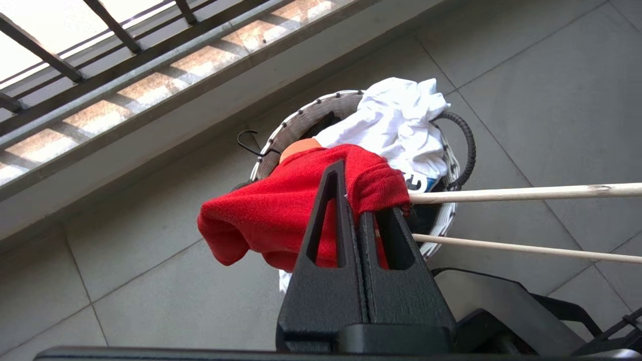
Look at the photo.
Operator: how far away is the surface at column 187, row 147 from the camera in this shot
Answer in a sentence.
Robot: The distance from the camera to the surface at column 187, row 147 is 92.0 cm.
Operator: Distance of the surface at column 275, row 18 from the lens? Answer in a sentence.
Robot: From where the picture was taken, the surface at column 275, row 18 is about 72.7 cm away.
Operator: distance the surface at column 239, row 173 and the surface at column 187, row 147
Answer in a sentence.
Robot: The distance separating the surface at column 239, row 173 and the surface at column 187, row 147 is roughly 16.4 cm.
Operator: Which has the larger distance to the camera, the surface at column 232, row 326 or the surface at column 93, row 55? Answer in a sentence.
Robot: Ranking the surface at column 232, row 326 and the surface at column 93, row 55 by depth, the farther comes out as the surface at column 232, row 326.
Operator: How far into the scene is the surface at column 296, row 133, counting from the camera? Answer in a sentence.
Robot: The distance between the lens and the surface at column 296, row 133 is 64.7 cm.
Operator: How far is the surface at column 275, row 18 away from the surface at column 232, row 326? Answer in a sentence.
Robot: Taking depth into account, the surface at column 275, row 18 and the surface at column 232, row 326 are 76.5 cm apart.
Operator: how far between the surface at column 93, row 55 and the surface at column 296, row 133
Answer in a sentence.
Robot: In the real scene, the surface at column 93, row 55 and the surface at column 296, row 133 are separated by 43.5 cm, point to point.
